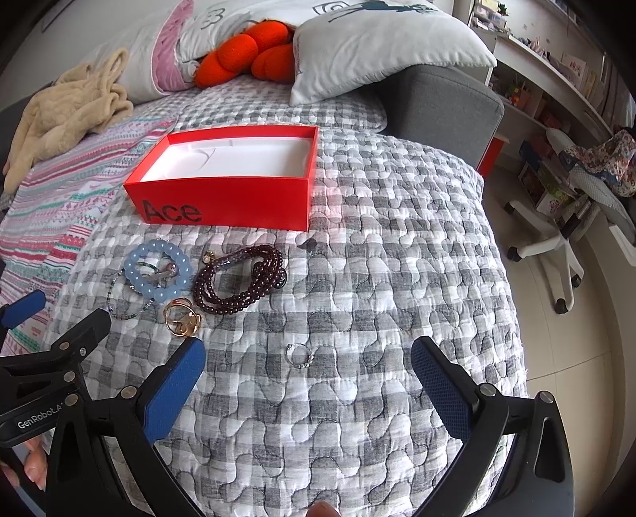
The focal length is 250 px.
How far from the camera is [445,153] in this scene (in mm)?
319

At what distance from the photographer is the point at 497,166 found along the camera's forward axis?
1142mm

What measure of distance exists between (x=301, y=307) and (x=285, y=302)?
1.3 centimetres

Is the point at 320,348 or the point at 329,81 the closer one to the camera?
the point at 320,348

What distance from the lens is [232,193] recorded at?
0.183m

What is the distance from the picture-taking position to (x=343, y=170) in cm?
26.9

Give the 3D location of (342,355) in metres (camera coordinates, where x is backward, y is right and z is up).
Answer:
(-0.156, 0.021, -0.058)

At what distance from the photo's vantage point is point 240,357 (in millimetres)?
155

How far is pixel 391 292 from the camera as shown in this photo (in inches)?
7.26

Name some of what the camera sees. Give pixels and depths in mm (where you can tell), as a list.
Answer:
- small silver ring [300, 354]
- grey checked quilt [358, 278]: 189 mm

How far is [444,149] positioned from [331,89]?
0.240 metres

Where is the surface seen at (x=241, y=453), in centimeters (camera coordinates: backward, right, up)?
(-11.7, -4.4, -11.7)

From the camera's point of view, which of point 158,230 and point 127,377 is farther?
point 158,230

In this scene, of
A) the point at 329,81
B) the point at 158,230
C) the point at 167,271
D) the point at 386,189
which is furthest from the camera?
the point at 329,81

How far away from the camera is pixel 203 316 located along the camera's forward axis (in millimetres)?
170

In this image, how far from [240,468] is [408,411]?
0.379 ft

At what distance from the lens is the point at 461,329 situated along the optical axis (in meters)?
0.167

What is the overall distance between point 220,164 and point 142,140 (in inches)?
14.15
